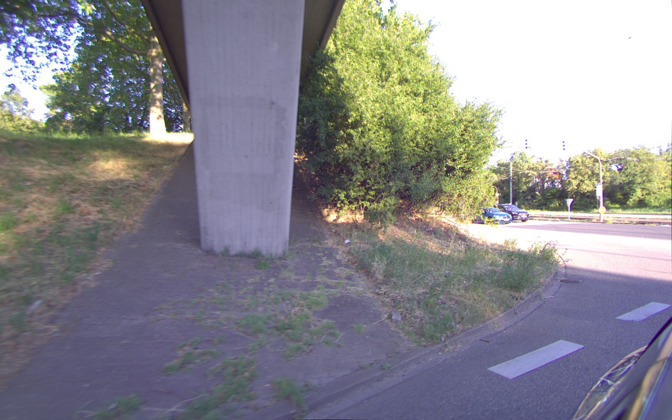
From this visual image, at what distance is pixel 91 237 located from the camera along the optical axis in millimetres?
4871

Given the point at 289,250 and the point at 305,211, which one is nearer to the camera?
the point at 289,250

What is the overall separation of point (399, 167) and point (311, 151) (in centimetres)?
223

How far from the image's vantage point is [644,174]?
59.5 meters

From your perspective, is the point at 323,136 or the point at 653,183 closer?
the point at 323,136

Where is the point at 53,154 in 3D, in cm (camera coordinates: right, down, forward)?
(-643, -116, 804)

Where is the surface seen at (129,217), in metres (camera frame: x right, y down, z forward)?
(-3.63, 0.19, 6.26)

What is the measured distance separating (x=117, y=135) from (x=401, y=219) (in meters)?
10.6

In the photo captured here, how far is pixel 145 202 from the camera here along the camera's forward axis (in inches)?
278

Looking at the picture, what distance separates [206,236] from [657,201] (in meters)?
76.8

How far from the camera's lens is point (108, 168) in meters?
8.23

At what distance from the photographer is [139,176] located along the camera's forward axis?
8.29 metres

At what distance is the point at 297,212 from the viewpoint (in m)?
8.83

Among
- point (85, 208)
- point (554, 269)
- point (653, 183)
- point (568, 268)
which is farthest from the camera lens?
point (653, 183)

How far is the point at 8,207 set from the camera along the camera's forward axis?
5.41 meters

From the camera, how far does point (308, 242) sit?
6953mm

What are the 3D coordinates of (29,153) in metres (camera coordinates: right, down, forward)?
(-6.63, -1.11, 7.62)

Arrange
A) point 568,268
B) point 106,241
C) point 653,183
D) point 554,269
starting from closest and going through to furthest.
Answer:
point 106,241
point 554,269
point 568,268
point 653,183

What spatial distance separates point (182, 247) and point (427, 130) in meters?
6.40

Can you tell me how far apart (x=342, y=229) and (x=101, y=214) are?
15.2 ft

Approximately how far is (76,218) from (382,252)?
17.1 feet

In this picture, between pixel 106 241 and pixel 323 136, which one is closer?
pixel 106 241

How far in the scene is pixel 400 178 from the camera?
8422 millimetres
